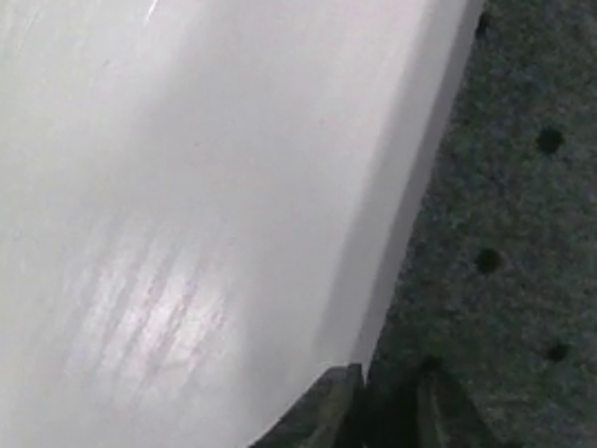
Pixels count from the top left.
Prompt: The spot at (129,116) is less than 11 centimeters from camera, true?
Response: No

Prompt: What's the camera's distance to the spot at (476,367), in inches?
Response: Looks like 5.7 inches.

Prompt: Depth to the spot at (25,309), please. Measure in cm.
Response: 16.2 centimeters, roughly.

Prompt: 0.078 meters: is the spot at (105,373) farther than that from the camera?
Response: Yes

